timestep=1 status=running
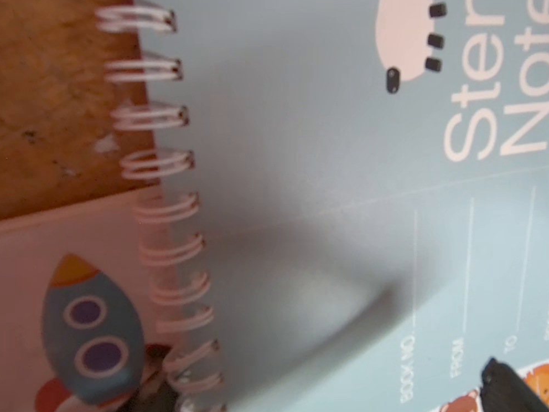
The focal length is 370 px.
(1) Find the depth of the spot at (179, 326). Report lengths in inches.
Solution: Around 3.8 inches.
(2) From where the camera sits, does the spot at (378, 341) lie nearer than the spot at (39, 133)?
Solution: nope
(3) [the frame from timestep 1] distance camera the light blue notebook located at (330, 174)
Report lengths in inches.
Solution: The light blue notebook located at (330, 174) sits about 3.6 inches away.
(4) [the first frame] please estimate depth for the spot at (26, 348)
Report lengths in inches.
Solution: Somewhere near 3.5 inches.
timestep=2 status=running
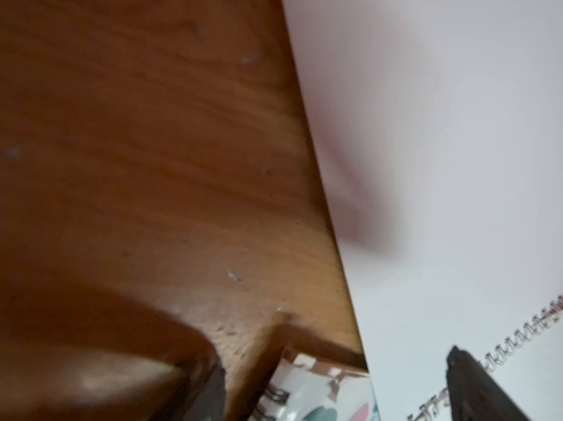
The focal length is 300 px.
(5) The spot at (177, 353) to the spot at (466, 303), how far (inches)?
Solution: Roughly 6.0 inches in a straight line.
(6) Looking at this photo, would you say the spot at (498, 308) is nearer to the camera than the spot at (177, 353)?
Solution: nope
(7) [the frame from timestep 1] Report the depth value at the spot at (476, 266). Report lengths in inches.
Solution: 4.3 inches or so.
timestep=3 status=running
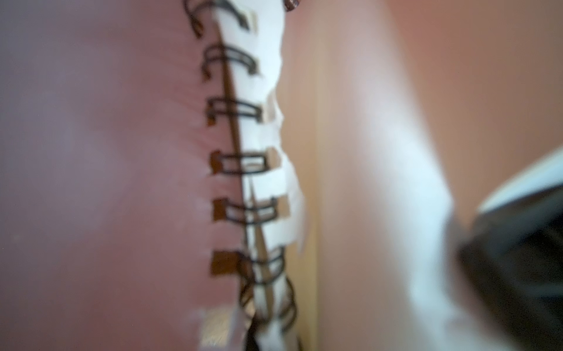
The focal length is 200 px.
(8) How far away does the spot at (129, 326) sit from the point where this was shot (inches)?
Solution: It's about 3.9 inches away.
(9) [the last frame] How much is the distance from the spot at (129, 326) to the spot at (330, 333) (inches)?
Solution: About 4.1 inches apart.
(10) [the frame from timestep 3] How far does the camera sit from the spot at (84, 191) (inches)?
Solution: 4.0 inches.
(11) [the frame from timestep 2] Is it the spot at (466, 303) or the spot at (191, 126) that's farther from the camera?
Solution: The spot at (466, 303) lies farther out.
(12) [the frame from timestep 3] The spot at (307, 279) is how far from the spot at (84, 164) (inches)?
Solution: approx 5.4 inches
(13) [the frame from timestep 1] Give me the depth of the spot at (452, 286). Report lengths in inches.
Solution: I'd say 4.4 inches.
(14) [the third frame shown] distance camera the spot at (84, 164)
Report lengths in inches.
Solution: Estimated at 4.1 inches.
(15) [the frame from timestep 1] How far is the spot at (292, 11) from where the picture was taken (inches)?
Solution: It's about 3.1 inches away.
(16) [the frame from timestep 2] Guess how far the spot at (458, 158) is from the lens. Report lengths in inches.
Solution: Roughly 4.9 inches.
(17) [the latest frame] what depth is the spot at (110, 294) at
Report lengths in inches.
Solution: Around 3.8 inches.
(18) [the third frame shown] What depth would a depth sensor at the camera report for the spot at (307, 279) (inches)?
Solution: Around 4.7 inches.
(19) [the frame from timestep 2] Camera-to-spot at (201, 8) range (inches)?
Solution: Close to 2.8 inches.
